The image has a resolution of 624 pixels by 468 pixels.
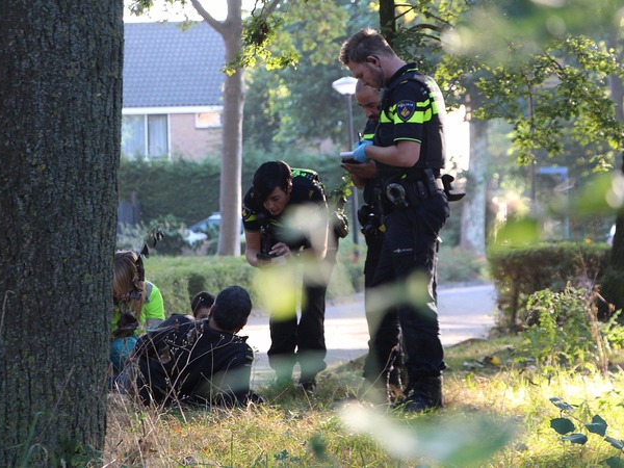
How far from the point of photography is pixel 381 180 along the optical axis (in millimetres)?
11910

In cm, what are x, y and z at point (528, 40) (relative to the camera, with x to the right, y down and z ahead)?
(24, -21, 241)

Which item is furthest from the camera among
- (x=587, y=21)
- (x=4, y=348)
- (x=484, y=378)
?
(x=484, y=378)

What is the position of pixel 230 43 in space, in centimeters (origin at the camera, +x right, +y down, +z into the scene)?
(-152, -355, 4062)

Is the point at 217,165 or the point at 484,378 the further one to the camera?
the point at 217,165

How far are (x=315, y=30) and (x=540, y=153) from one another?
20.0 metres

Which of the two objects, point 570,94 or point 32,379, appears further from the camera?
point 570,94

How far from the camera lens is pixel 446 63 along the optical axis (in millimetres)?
15528

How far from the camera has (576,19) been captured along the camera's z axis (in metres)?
2.27

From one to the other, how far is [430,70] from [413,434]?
12.7 meters

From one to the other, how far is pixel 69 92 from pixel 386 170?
4.74 m

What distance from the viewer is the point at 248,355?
466 inches

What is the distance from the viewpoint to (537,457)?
9.00 metres

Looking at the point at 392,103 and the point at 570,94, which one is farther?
the point at 570,94

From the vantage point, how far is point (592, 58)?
49.6 ft

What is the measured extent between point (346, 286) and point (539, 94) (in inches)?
1127

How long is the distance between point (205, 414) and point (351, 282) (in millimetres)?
35058

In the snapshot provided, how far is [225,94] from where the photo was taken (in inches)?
1700

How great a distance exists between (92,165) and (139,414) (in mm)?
1651

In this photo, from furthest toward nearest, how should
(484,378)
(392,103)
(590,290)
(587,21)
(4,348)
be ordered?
(590,290)
(484,378)
(392,103)
(4,348)
(587,21)

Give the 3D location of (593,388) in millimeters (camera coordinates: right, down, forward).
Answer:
(1578, 866, 12207)

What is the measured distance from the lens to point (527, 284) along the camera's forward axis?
79.5 ft

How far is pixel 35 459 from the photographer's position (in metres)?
7.19
